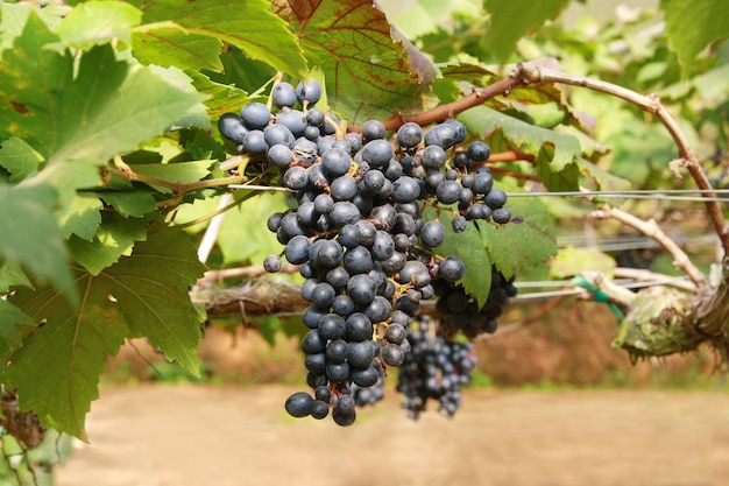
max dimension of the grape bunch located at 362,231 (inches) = 6.7
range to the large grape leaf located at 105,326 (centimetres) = 66.8
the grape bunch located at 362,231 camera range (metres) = 0.564
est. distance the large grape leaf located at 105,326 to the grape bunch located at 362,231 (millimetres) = 187
